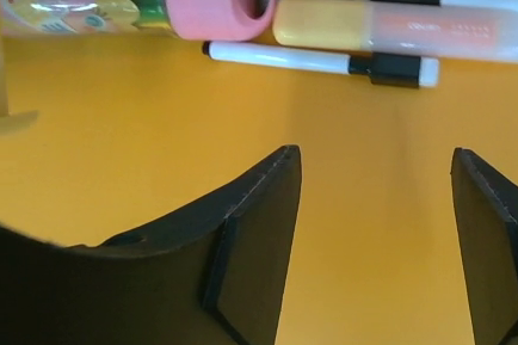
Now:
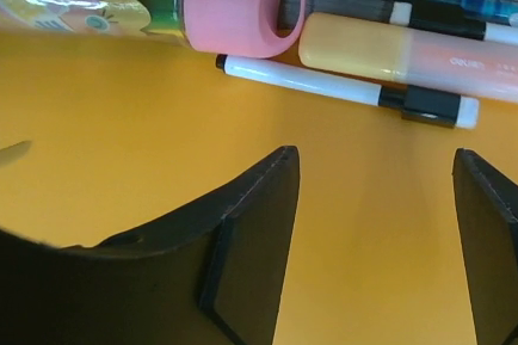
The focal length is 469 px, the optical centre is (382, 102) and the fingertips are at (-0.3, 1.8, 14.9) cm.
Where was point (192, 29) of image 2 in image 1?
[176, 19]
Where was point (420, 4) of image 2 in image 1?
out of view
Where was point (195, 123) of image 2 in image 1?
[188, 105]
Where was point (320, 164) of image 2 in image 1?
[303, 134]
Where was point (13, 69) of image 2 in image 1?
[27, 73]
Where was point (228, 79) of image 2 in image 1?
[214, 63]
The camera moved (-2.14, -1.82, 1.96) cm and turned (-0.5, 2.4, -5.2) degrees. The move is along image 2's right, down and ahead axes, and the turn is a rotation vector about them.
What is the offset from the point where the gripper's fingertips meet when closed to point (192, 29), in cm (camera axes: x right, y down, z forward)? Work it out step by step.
Match in image 1: (176, 19)
Lens distortion: small
Without the rotation = (176, 19) rotated by (0.5, -2.4, 5.2) degrees = (161, -7)
Shift in y = -7 − 29 = -36 px
Pixels from centre = -7 − 102 = -109 px
Depth = (focal length × move down − pixels from centre × move ahead) / shift = (469 × (-1.82) − (-109) × 1.96) / (-36) = (-853.58 − (-213.64)) / (-36) = -639.94 / (-36) = 17.8 cm
Right of the camera = (x − centre x) × depth / focal length = (192 − 382) × 17.8 / 469 = -7.2 cm
Down from the camera = (y − centre y) × depth / focal length = (29 − 102) × 17.8 / 469 = -2.8 cm
From the fingertips = (right, down, depth) − fingertips = (-7.2, -2.8, 17.8) − (-0.3, 1.8, 14.9) = (-6.9, -4.6, 2.9) cm
Between the fingers? no
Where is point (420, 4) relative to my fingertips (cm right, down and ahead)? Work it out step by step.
Match in image 1: out of view, so can't triangulate
Depth by eye ≈ 19.9 cm
Right of the camera = (x − centre x) × depth / focal length = (420 − 382) × 19.9 / 469 = 1.6 cm
Down from the camera = (y − centre y) × depth / focal length = (4 − 102) × 19.9 / 469 = -4.2 cm
From the fingertips = (right, down, depth) − fingertips = (1.6, -4.2, 19.9) − (-0.3, 1.8, 14.9) = (1.9, -6.0, 5.0) cm
Between the fingers? no
